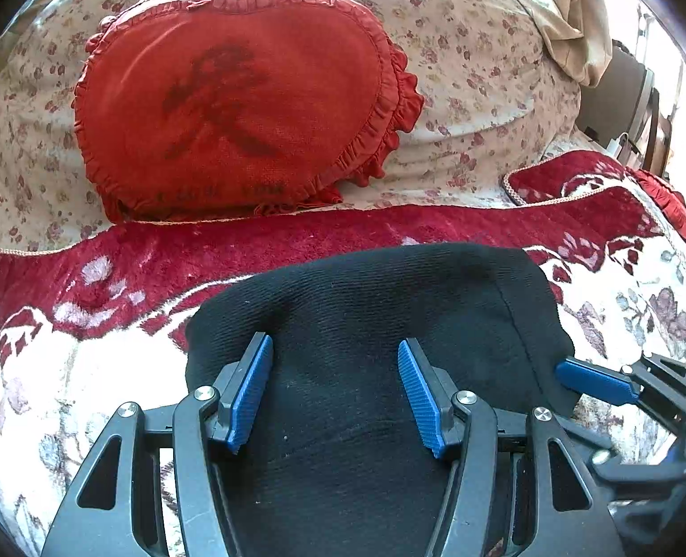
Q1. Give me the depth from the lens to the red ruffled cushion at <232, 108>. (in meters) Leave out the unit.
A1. 0.204

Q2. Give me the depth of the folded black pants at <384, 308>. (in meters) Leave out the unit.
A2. 0.118

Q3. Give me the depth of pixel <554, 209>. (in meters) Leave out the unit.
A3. 0.325

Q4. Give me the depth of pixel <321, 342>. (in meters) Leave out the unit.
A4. 0.109

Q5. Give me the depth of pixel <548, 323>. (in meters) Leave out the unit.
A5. 0.130

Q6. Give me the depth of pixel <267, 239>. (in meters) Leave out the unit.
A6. 0.214

